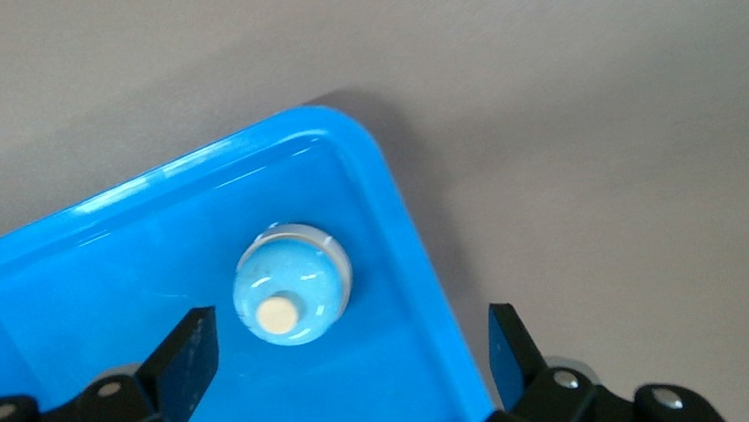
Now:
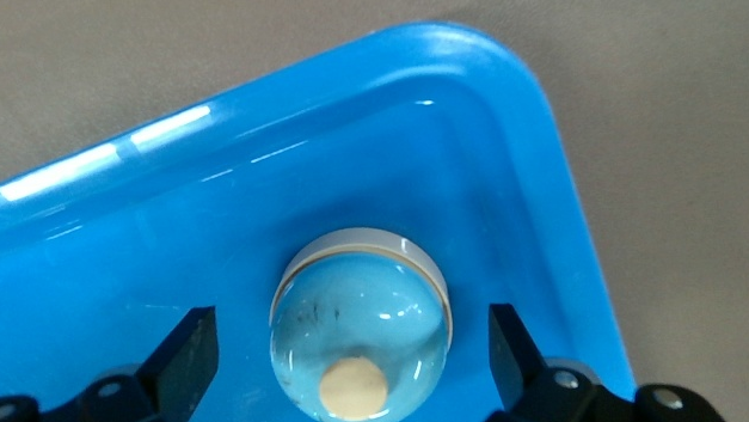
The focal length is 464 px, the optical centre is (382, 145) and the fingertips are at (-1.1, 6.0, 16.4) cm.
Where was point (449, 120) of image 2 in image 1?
[336, 157]
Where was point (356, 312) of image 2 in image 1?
[281, 272]
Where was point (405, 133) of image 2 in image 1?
[315, 164]
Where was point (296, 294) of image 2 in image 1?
[247, 263]
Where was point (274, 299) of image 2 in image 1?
[237, 268]
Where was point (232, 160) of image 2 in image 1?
[209, 185]
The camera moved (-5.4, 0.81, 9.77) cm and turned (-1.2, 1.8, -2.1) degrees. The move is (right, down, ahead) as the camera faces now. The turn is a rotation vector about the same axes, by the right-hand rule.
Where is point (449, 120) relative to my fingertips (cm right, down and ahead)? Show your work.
Match in image 1: (336, 157)
Lens distortion: small
Corrected for the turn = (336, 157) rotated by (1.2, -1.8, 2.1) degrees = (321, 145)
Disparity in x = 321 - 449 = -128 px
Pixels from centre = 321 - 382 = -61 px
Depth = (focal length * move right - pixels from centre * move ahead) / disparity = (464 * (-5.4) - (-61) * 9.77) / (-128) = (-2505.6 - (-595.97)) / (-128) = -1909.63 / (-128) = 14.9 cm
Right of the camera = (x - centre x) * depth / focal length = (449 - 382) * 14.9 / 464 = 2.2 cm
Down from the camera = (y - centre y) * depth / focal length = (120 - 145) * 14.9 / 464 = -0.8 cm
From the fingertips = (right, down, depth) - fingertips = (2.2, -0.8, 14.9) - (-1.1, 6.0, 16.4) = (3.3, -6.8, -1.5) cm
Between the fingers? no
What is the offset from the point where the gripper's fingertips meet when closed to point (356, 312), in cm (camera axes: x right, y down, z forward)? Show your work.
Match in image 1: (281, 272)
Lens distortion: small
Corrected for the turn = (281, 272) rotated by (1.2, -1.8, 2.1) degrees = (262, 258)
Disparity in x = 262 - 356 = -94 px
Pixels from centre = 262 - 382 = -120 px
Depth = (focal length * move right - pixels from centre * move ahead) / disparity = (464 * (-5.4) - (-120) * 9.77) / (-94) = (-2505.6 - (-1172.4)) / (-94) = -1333.2 / (-94) = 14.2 cm
Right of the camera = (x - centre x) * depth / focal length = (356 - 382) * 14.2 / 464 = -0.8 cm
Down from the camera = (y - centre y) * depth / focal length = (312 - 145) * 14.2 / 464 = 5.1 cm
From the fingertips = (right, down, depth) - fingertips = (-0.8, 5.1, 14.2) - (-1.1, 6.0, 16.4) = (0.3, -0.9, -2.2) cm
Between the fingers? maybe
